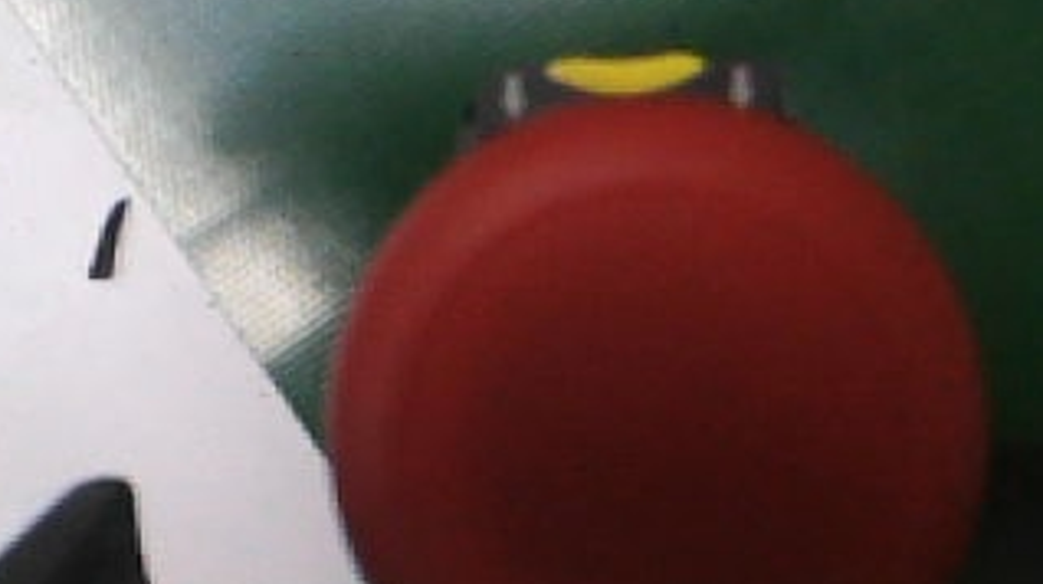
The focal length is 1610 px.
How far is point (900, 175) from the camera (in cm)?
16.5
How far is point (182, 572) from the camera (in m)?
0.242
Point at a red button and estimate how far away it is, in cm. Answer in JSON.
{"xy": [660, 401], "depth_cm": 10.8}
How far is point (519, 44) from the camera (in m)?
0.164
